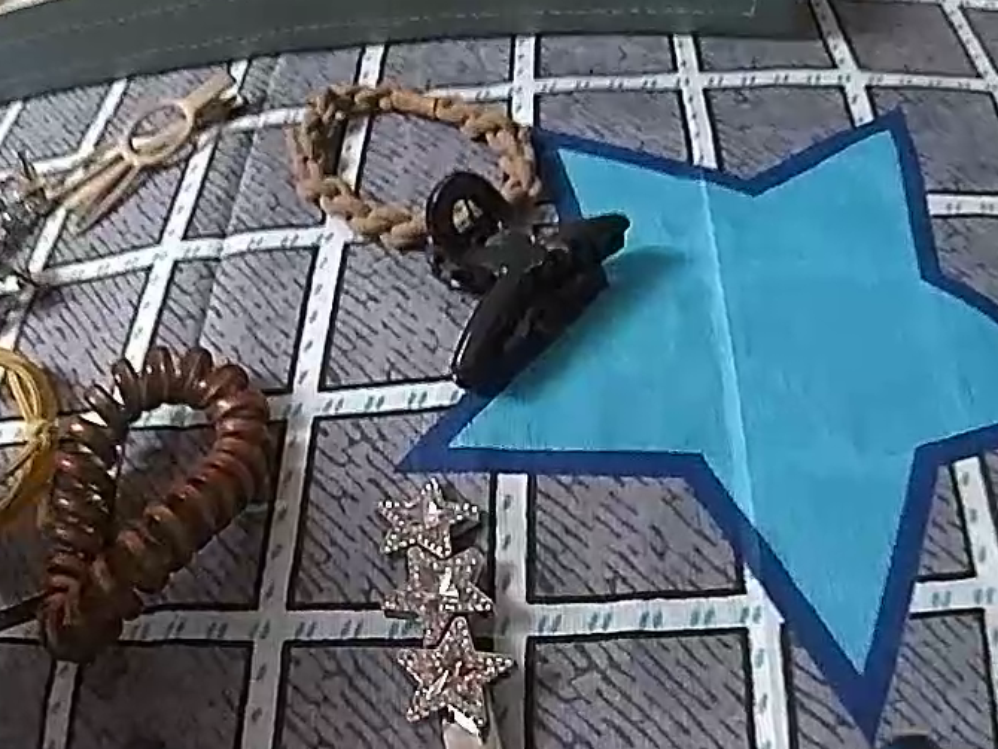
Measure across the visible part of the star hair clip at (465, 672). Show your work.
True size: about 1.6 cm
Endpoints: (412, 685), (514, 661)
Size in pixels = sqrt((514 - 412)^2 + (685 - 661)^2) = 105 px
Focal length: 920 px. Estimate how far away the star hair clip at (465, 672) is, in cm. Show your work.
Depth = focal length * true size / size in pixels = 920 * 1.6 / 105 = 14.0 cm
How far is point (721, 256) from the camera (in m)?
0.172
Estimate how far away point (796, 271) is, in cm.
16.9
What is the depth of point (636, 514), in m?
0.149
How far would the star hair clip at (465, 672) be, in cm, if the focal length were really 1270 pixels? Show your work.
Depth = focal length * true size / size in pixels = 1270 * 1.6 / 105 = 19.4 cm
